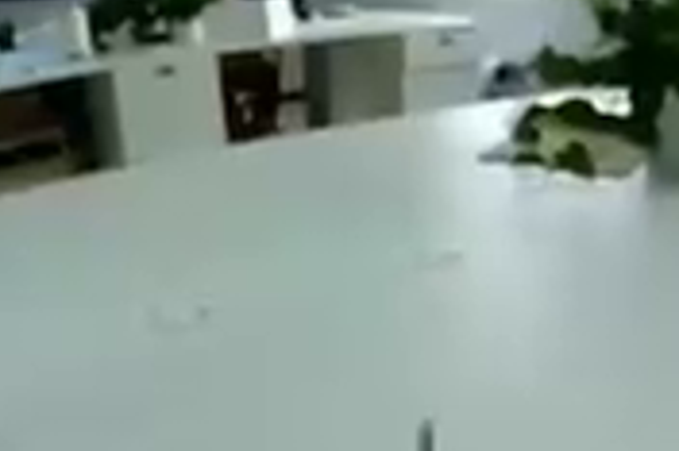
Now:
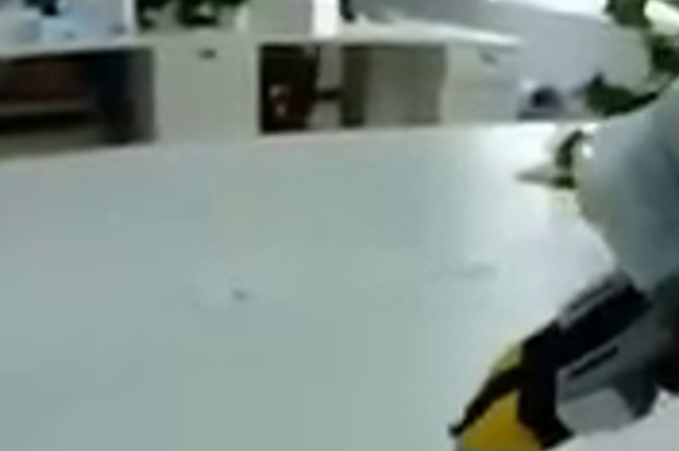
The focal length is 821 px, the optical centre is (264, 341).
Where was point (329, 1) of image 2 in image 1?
[282, 4]
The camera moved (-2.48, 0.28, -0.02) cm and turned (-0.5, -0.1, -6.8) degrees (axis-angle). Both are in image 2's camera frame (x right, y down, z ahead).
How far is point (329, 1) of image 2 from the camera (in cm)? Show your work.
In image 1: (282, 4)
Lens distortion: too large to triangulate
Depth by eye ~ 308.3 cm
